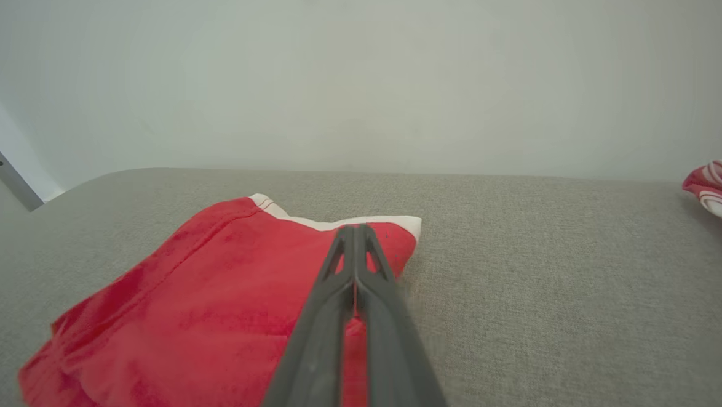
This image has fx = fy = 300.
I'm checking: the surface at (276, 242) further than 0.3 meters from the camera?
no
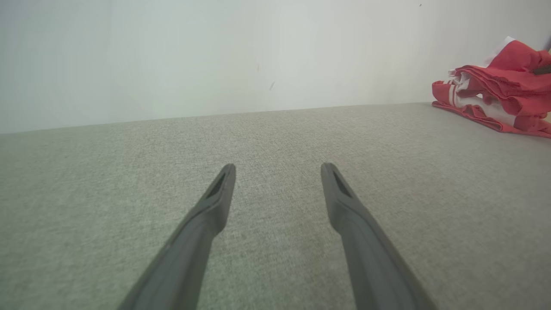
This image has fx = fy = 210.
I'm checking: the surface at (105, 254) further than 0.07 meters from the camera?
yes
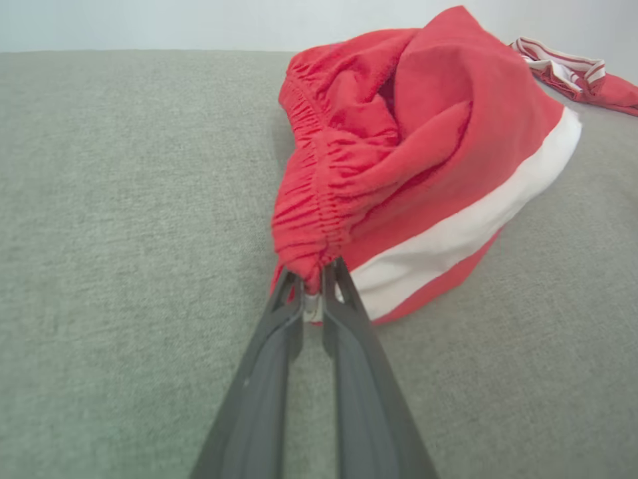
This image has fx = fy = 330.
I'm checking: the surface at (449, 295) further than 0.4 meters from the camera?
no
